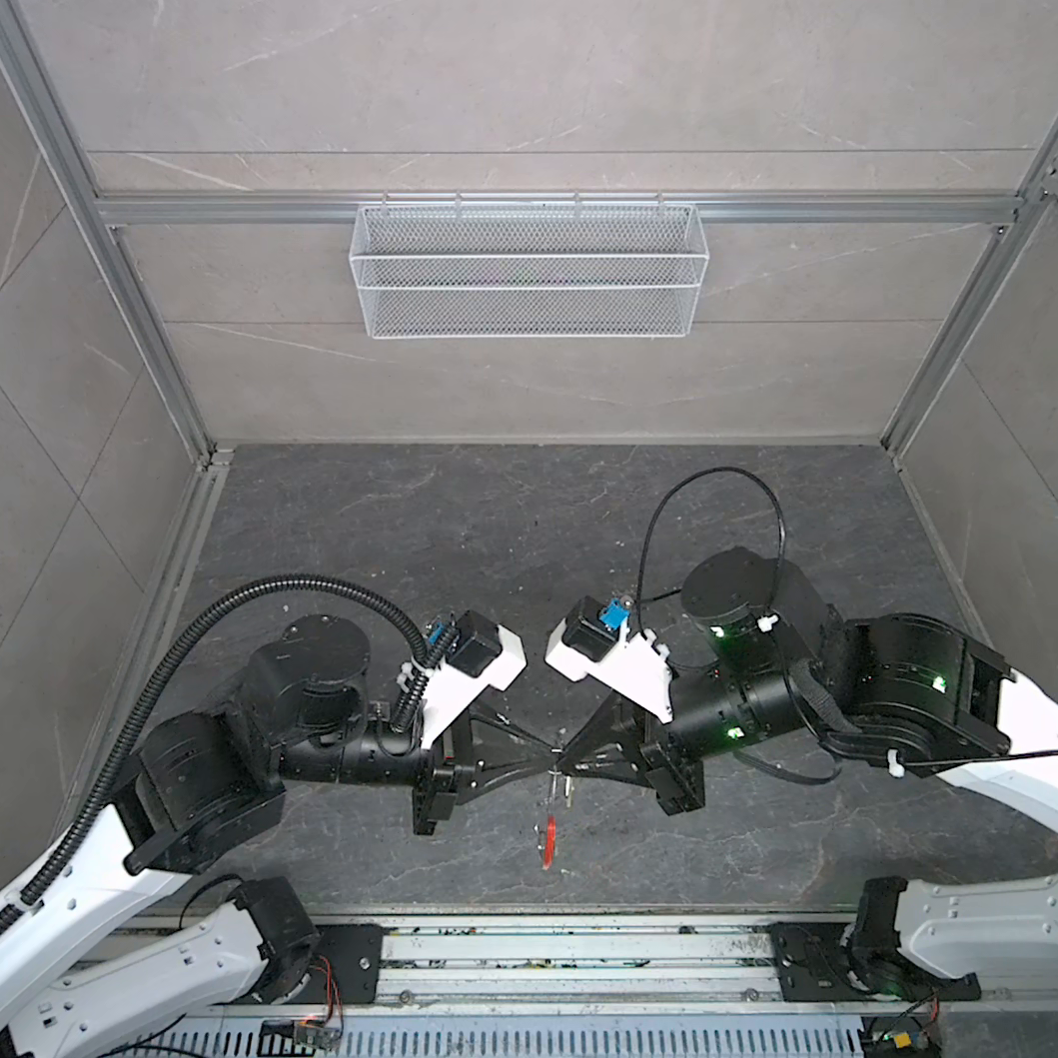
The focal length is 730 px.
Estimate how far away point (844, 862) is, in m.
0.820
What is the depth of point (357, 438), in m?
1.260
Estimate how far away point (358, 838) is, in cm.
83.4
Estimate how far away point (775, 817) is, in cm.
84.7
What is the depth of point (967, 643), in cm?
42.1
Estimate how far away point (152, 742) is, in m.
0.446
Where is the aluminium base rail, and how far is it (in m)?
(460, 992), 0.742 m
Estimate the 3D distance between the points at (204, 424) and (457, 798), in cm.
92.9
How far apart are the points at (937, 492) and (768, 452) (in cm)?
27.1
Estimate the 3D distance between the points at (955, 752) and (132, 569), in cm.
103.7
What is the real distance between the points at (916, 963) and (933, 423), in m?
0.856
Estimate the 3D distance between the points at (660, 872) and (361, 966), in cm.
33.3
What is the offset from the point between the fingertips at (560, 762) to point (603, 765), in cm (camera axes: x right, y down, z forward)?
3.1, -0.3, -1.5
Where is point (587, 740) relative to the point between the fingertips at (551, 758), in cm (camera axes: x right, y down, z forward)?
2.4, -2.2, -2.6
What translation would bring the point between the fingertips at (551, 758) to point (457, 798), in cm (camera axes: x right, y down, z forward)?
-6.9, 2.1, -2.3
